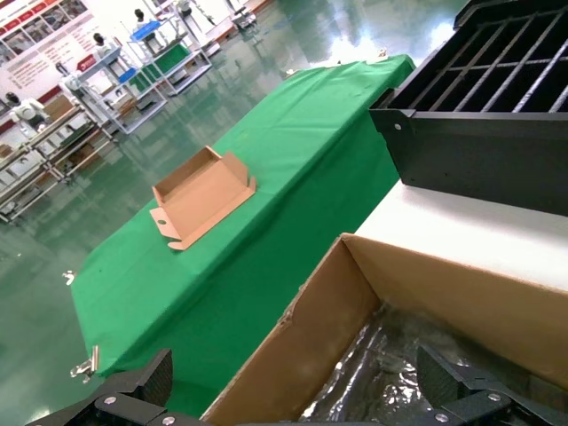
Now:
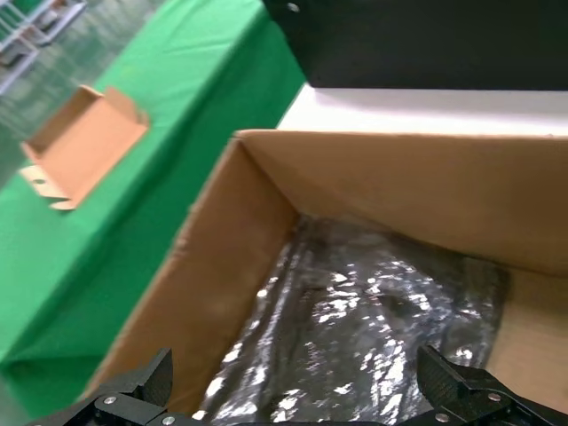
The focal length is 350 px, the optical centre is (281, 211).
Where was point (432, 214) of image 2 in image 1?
[500, 331]
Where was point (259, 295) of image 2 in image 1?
[337, 366]
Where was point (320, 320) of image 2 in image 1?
[389, 401]
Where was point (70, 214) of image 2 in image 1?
[180, 254]
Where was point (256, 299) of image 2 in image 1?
[334, 369]
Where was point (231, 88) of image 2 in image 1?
[330, 166]
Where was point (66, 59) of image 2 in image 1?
[186, 109]
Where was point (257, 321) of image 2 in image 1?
[331, 387]
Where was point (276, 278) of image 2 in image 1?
[352, 353]
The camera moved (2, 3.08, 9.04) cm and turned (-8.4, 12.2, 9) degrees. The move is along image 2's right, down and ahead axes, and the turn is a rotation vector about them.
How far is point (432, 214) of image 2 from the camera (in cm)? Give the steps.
In image 1: (500, 331)
Lens distortion: small
Corrected for the turn = (500, 331) rotated by (8.4, -12.2, -9) degrees = (412, 242)
Parallax in y = 242 - 214 = 28 px
Pixels from centre = 242 - 211 = 31 px
Depth = (focal length · move down - pixels from centre · move ahead) / parallax = (350 · 3.08 - 31 · 9.04) / 28 = (1078 - 280.24) / 28 = 797.76 / 28 = 28.5 cm
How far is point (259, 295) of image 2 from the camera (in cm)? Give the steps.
In image 1: (337, 366)
Lens distortion: small
Corrected for the turn = (337, 366) rotated by (8.4, -12.2, -9) degrees = (279, 302)
Parallax in x = 279 - 259 = 20 px
Pixels from centre = 279 - 281 = -2 px
Depth = (focal length · move right - pixels from centre · move ahead) / parallax = (350 · 2 - (-2) · 9.04) / 20 = (700 - (-18.08)) / 20 = 718.08 / 20 = 35.9 cm
